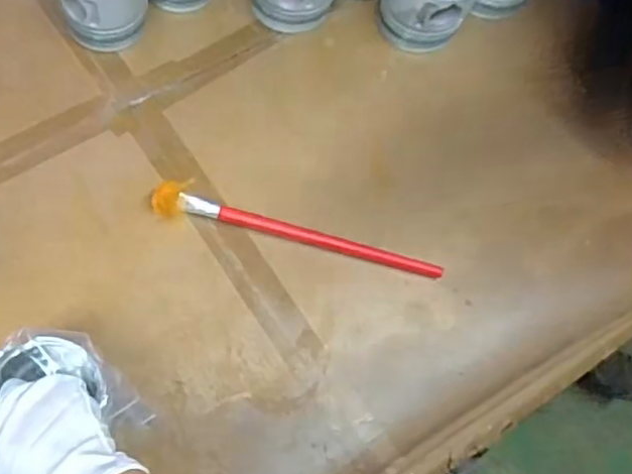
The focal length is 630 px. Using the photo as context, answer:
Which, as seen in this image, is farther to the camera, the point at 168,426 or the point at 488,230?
the point at 488,230

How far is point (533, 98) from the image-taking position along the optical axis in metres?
0.79

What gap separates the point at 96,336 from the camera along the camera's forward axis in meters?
0.55

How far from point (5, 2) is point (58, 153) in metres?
0.21

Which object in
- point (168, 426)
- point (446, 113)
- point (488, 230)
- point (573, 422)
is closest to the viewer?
point (168, 426)

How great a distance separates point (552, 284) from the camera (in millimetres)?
681

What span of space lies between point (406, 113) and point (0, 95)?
1.490 ft

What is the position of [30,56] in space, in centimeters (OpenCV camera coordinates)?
(-31.6, -20.0, 66.5)

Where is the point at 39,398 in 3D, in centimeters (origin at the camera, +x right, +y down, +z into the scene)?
(-19.7, 11.6, 41.7)

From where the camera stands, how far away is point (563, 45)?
82.2cm

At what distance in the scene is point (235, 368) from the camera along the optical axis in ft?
1.89

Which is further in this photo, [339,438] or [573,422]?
[573,422]

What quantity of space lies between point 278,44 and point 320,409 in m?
0.43

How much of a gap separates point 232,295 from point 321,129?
23.1 centimetres

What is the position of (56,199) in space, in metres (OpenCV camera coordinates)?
(-0.259, -0.039, 0.598)

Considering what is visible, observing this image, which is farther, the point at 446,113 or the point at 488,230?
the point at 446,113

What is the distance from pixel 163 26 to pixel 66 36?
112 millimetres

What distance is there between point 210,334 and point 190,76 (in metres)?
0.29

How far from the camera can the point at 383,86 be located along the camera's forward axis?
790 millimetres

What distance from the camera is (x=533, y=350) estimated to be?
0.65 metres

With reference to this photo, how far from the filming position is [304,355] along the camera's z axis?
0.59 meters

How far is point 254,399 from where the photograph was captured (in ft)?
1.86

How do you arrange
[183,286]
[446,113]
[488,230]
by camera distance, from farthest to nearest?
[446,113] → [488,230] → [183,286]
